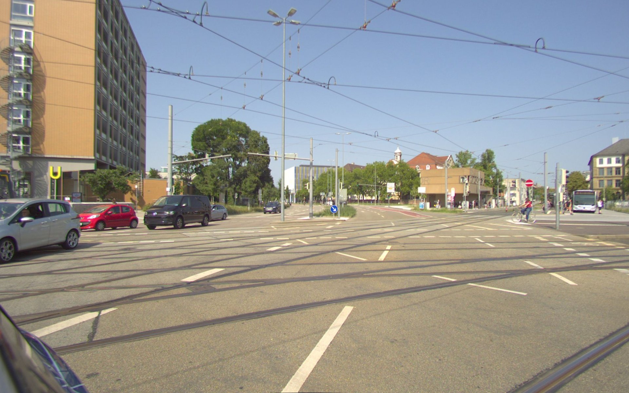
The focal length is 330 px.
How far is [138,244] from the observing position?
37.6ft

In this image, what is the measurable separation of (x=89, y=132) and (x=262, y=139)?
32.6 metres

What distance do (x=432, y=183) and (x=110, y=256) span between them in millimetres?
62523

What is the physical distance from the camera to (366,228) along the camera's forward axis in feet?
57.8

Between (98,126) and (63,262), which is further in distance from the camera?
(98,126)

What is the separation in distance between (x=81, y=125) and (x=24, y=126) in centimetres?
631

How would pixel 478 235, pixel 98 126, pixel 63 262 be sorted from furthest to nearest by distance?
pixel 98 126, pixel 478 235, pixel 63 262

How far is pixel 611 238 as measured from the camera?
42.3ft

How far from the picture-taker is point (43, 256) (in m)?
8.77

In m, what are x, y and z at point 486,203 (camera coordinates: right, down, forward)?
(36.69, 1.60, 68.02)

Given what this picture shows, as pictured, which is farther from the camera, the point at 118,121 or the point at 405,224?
the point at 118,121

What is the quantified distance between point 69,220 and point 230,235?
5.64 metres

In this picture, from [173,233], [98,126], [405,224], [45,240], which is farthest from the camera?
[98,126]

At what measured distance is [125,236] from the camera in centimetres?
1392

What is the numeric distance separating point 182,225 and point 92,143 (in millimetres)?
39283

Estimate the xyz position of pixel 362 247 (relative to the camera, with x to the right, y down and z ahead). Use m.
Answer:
(1.68, 1.60, 10.29)

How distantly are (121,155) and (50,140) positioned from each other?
18309 mm

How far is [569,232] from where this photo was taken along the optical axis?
49.8ft

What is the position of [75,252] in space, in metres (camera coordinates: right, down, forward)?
(-6.75, 1.59, 9.42)

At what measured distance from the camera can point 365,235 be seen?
14.2 meters

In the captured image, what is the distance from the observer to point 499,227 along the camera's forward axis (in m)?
18.0

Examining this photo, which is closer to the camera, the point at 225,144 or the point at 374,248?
the point at 374,248

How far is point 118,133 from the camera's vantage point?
61484 mm
